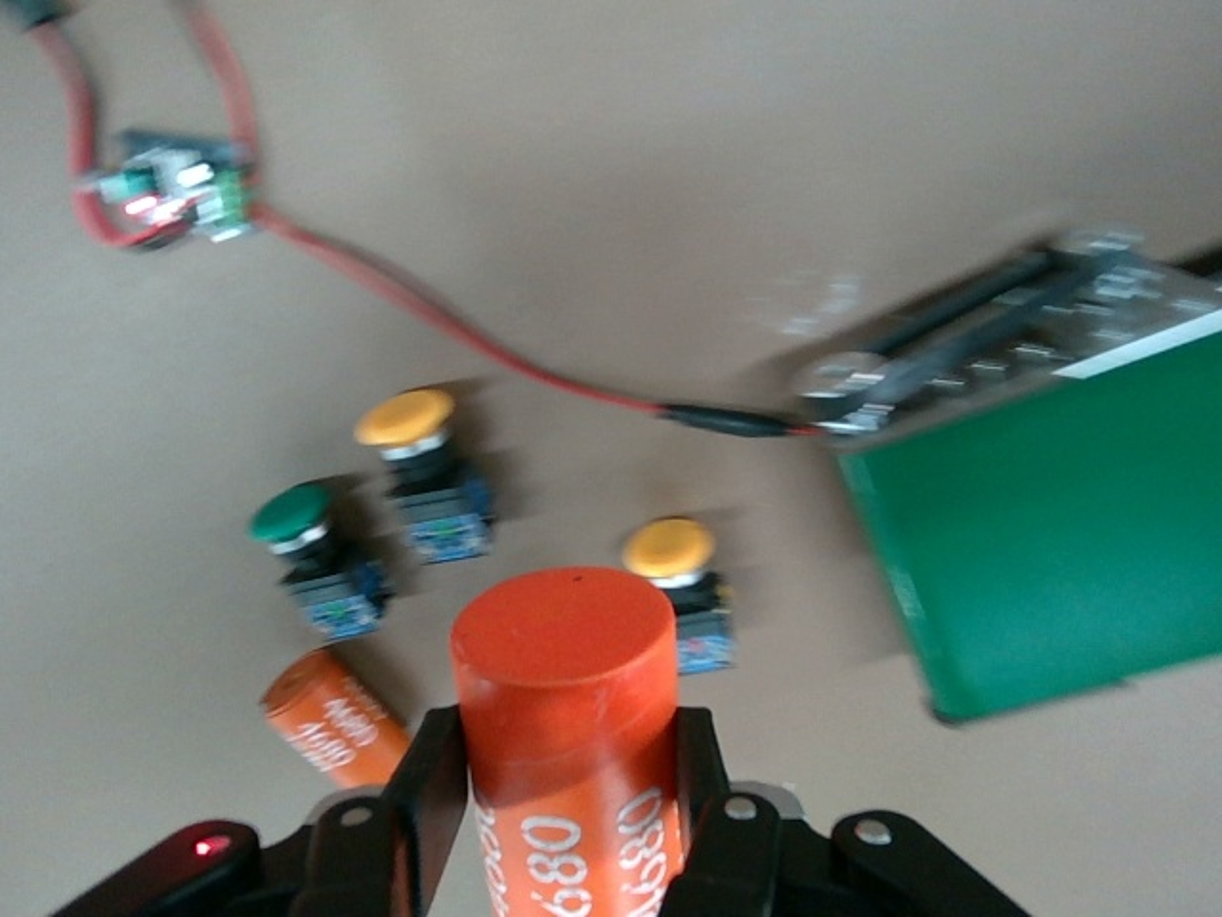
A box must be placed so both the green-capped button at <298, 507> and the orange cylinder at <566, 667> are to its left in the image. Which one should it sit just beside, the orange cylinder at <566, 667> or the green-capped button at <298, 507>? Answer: The orange cylinder
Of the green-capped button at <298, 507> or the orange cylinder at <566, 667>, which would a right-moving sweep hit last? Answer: The orange cylinder
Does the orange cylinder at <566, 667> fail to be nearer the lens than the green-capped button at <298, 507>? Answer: No
